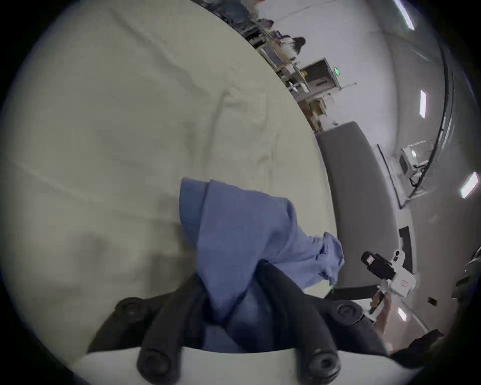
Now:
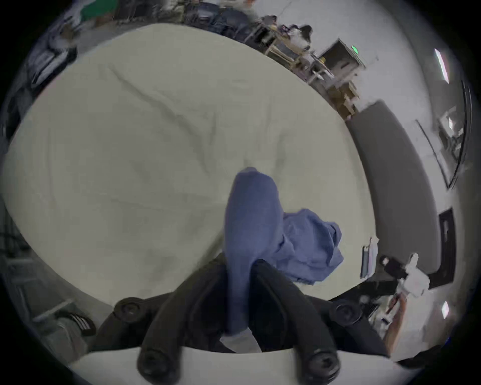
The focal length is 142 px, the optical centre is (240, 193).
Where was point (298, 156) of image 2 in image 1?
[292, 160]
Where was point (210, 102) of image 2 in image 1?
[218, 73]
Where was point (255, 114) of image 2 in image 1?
[259, 105]
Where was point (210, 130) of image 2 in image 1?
[219, 102]
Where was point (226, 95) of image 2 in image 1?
[233, 73]
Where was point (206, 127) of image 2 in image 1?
[215, 97]
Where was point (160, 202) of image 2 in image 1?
[139, 193]
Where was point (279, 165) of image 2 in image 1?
[280, 166]
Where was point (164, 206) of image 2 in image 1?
[146, 200]
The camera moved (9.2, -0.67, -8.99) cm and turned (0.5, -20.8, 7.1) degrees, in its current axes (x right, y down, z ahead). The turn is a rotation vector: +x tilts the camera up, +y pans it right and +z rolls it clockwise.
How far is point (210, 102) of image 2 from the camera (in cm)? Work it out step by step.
In image 1: (218, 73)
Lens distortion: too large to triangulate
Estimated depth ~ 33.5 cm
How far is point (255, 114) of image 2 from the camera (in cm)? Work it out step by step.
In image 1: (259, 105)
Lens distortion: too large to triangulate
Estimated depth ~ 39.5 cm
